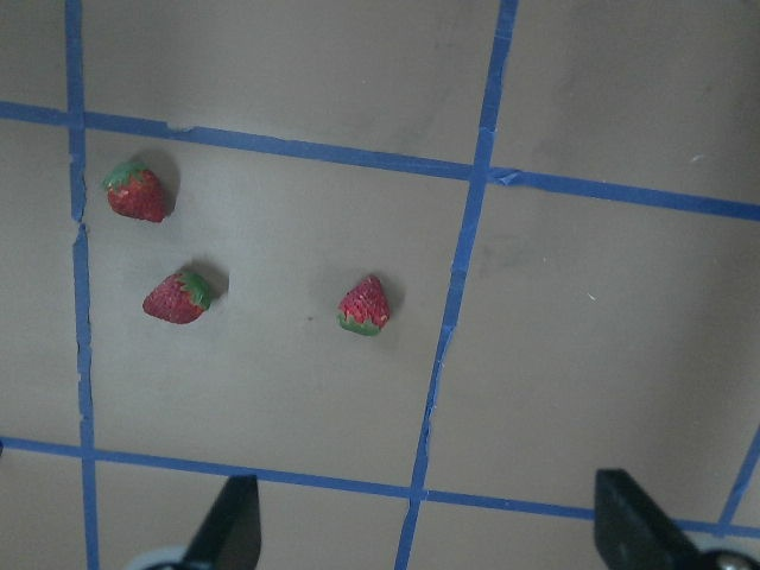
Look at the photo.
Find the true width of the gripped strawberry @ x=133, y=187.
The estimated width of the gripped strawberry @ x=133, y=187 is 3.0 cm.

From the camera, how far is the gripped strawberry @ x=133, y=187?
The camera is separated from the gripped strawberry @ x=133, y=187 by 31.0 cm.

